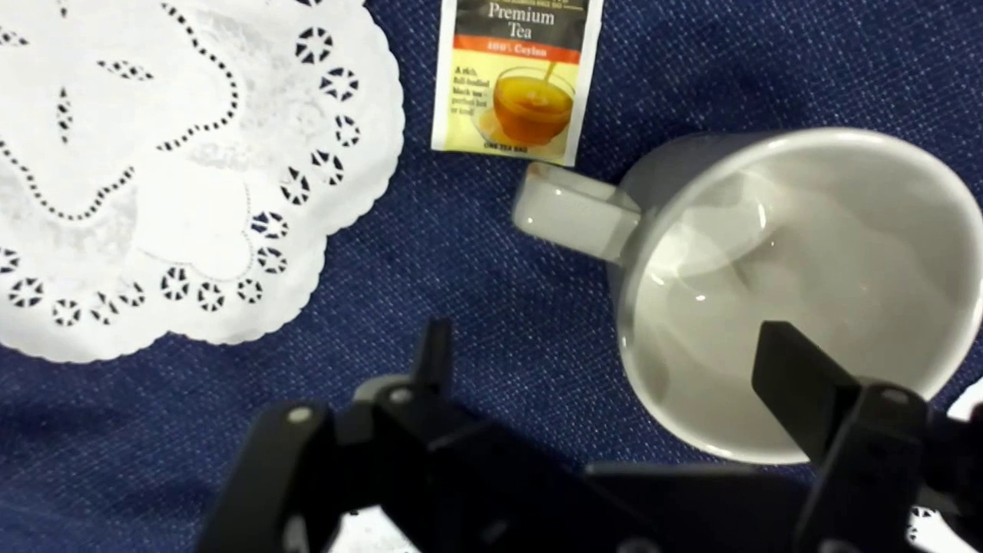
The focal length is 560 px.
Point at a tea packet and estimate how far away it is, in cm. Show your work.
Pixel: (517, 43)
Opposite edges: (437, 72), (589, 83)
Size in the image = sqrt((589 - 437)^2 + (83 - 72)^2) = 152 px
Real size: about 5.8 cm
Depth = focal length * real size / size in the image = 560 * 5.8 / 152 = 21.4 cm
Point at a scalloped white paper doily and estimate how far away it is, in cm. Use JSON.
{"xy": [203, 120], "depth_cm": 21.6}
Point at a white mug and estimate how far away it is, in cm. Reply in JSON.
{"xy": [803, 227], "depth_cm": 20.4}
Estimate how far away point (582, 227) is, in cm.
15.4
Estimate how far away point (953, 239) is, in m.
0.147
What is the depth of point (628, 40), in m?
0.210
